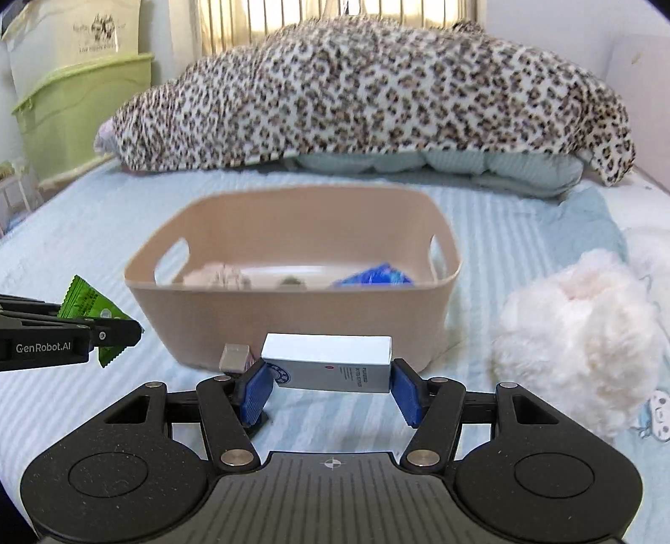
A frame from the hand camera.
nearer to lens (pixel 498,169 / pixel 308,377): pixel 308,377
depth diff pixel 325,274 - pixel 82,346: 296 millimeters
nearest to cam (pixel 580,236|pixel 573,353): pixel 573,353
